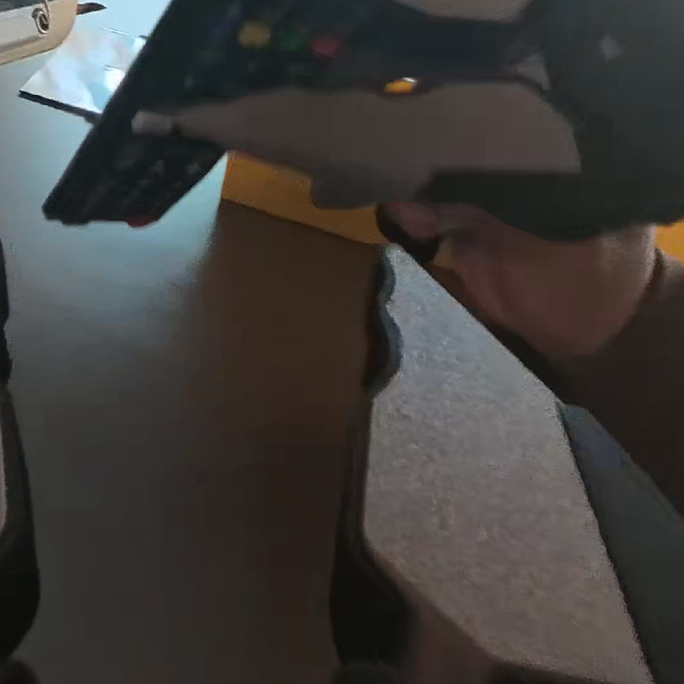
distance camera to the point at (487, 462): 9 cm.
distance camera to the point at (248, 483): 26 cm.
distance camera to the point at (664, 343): 33 cm.
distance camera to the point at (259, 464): 27 cm.
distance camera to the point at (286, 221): 42 cm.
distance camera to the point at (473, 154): 18 cm.
